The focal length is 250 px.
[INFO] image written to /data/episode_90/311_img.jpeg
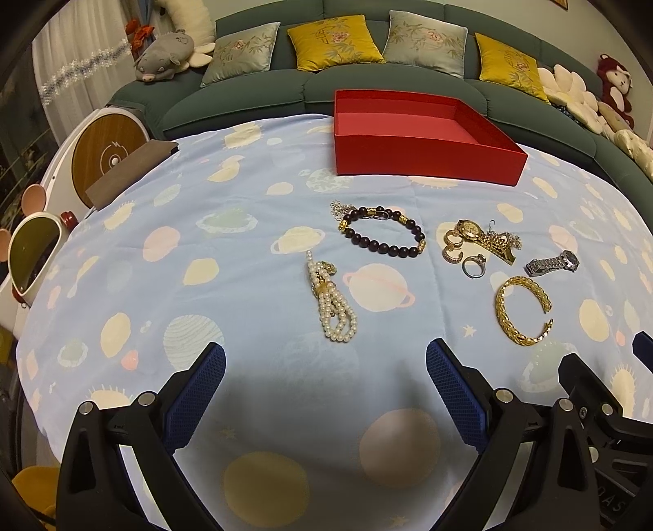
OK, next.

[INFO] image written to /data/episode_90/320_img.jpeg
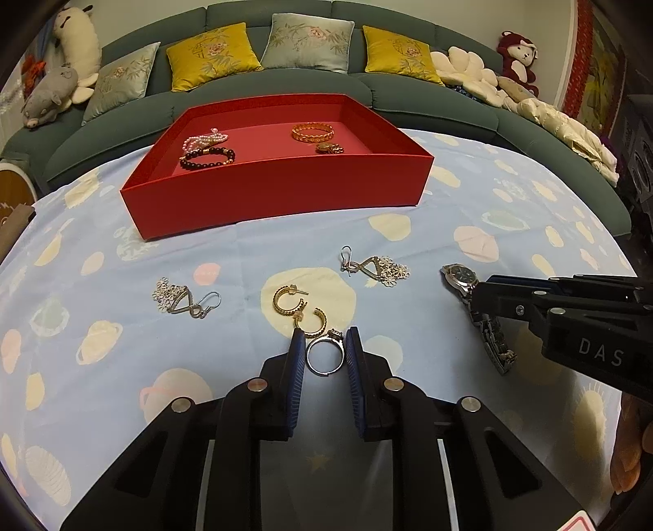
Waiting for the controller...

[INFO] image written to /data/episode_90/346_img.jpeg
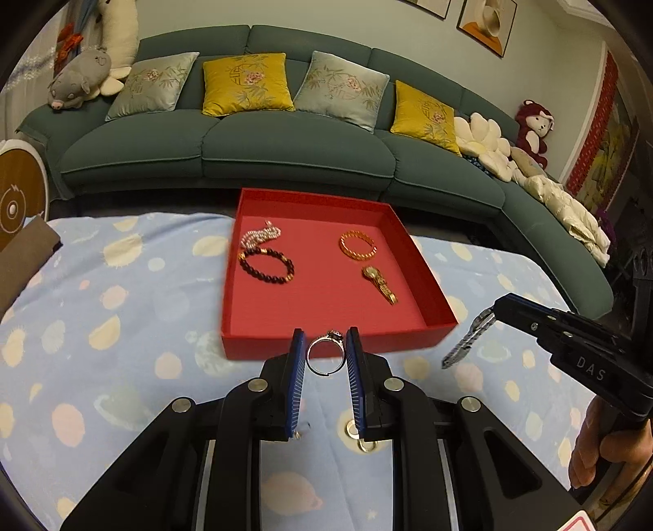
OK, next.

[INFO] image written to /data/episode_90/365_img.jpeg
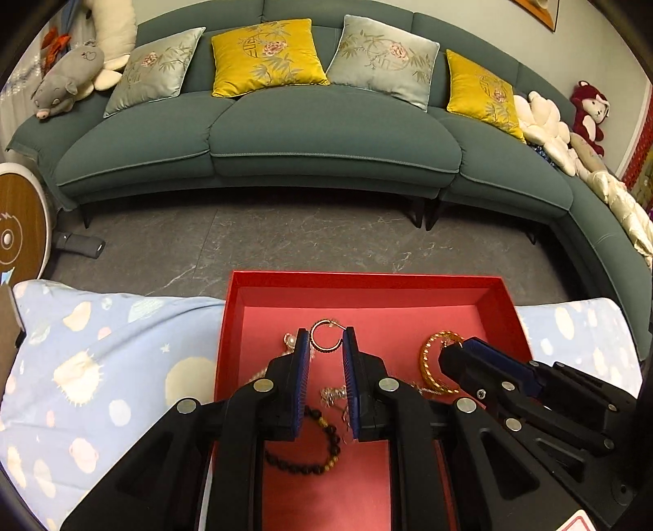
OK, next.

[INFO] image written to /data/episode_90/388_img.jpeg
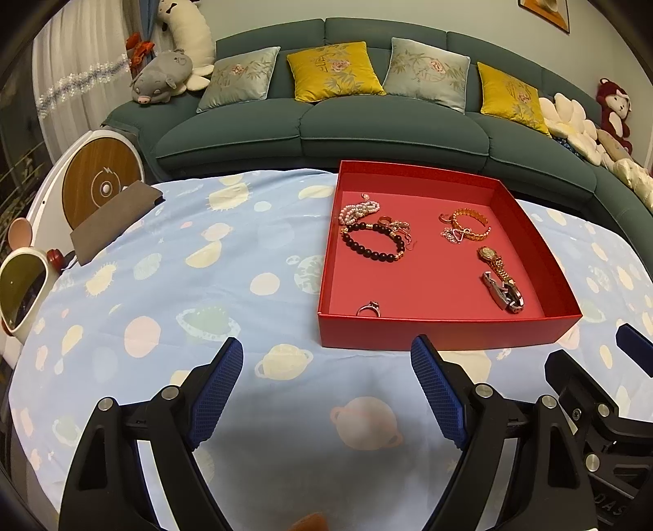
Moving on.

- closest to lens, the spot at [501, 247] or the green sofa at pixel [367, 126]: The spot at [501, 247]
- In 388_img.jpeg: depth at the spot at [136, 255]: 282mm
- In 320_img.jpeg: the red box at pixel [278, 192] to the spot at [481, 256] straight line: 166mm
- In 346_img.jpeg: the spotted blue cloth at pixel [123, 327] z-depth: 192mm
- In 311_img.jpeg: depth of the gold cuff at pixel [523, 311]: 153mm
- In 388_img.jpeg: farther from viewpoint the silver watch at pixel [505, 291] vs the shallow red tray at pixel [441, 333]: The silver watch
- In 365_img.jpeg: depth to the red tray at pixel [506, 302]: 193mm
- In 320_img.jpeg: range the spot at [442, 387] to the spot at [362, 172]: 149mm
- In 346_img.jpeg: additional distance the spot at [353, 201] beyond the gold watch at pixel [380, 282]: 61mm
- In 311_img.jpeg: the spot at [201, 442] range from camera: 116mm
